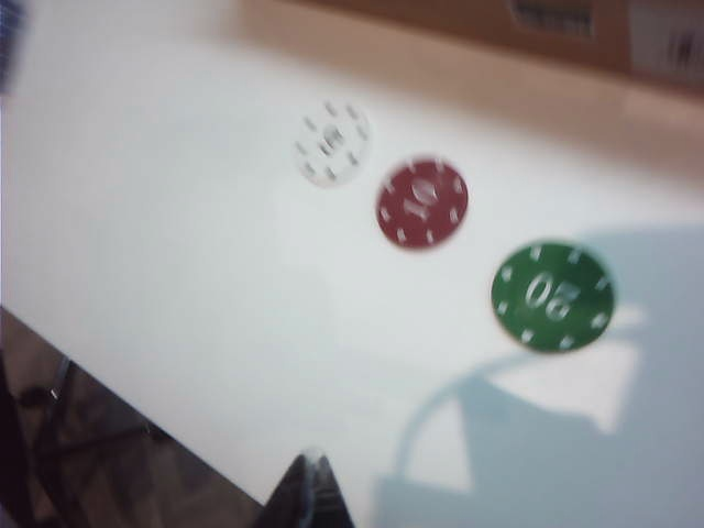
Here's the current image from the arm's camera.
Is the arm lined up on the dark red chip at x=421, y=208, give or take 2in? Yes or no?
Yes
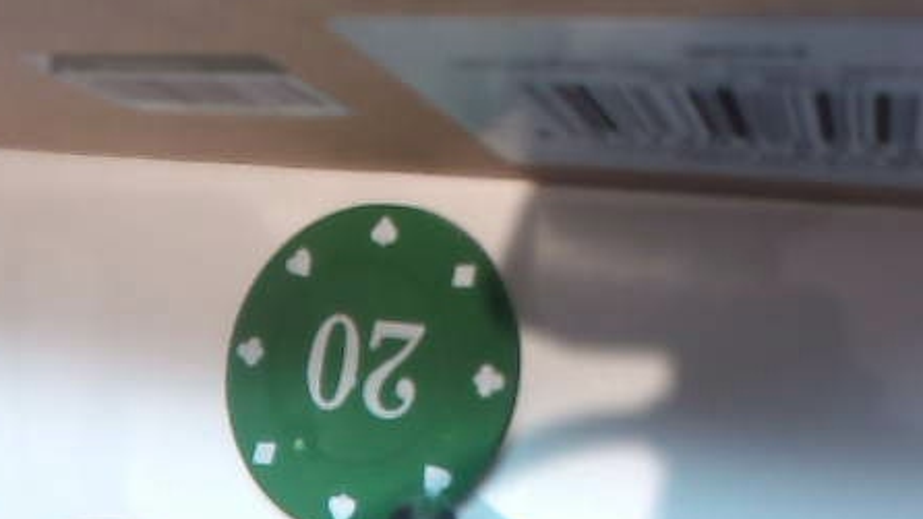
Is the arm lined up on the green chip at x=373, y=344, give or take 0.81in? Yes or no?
Yes
